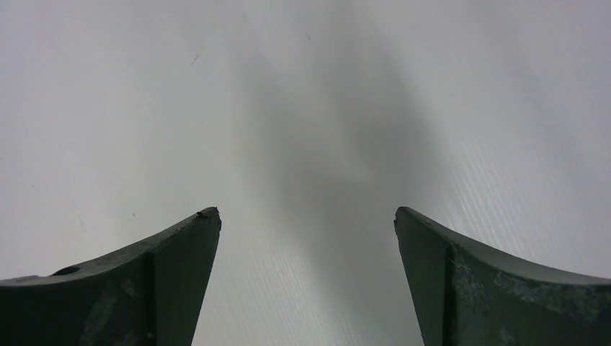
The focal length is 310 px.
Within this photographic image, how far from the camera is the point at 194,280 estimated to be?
11.8cm

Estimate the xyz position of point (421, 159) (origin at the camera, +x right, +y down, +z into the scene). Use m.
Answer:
(0.092, -0.014, 0.253)

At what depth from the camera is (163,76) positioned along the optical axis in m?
0.302

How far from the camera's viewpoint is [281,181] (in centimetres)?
27.6

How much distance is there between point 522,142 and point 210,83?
0.883 feet

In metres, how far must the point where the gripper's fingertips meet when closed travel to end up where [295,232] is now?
0.129

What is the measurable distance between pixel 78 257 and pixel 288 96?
0.917 feet

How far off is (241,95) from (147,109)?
100mm

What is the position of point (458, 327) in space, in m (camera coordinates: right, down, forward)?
(0.042, 0.043, 0.087)

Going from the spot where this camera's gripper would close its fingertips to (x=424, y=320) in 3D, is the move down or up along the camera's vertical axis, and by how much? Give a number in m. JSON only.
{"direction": "down", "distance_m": 0.035}

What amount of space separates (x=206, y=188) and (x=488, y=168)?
0.794 ft

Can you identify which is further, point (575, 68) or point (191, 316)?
point (575, 68)

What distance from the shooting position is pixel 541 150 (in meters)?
0.236

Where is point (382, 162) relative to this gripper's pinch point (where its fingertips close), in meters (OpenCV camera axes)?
(0.062, -0.030, 0.110)

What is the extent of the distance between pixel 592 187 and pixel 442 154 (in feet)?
0.358

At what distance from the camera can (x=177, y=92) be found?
298mm

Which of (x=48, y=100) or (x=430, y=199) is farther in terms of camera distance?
(x=48, y=100)

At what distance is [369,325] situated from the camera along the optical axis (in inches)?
10.32

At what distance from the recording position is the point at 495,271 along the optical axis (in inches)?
2.84

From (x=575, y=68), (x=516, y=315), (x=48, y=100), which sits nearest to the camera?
(x=516, y=315)

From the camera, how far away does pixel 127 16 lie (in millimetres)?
311

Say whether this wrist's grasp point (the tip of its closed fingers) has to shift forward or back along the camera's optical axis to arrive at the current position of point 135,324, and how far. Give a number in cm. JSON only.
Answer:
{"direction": "back", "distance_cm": 7.1}

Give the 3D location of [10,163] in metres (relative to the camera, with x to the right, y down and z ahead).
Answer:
(-0.329, -0.015, 0.340)

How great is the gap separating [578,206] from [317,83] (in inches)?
8.86

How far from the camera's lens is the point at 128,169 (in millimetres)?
308

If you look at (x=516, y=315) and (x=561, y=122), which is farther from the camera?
(x=561, y=122)

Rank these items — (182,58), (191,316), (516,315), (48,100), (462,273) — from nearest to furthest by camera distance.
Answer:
(516,315), (462,273), (191,316), (182,58), (48,100)
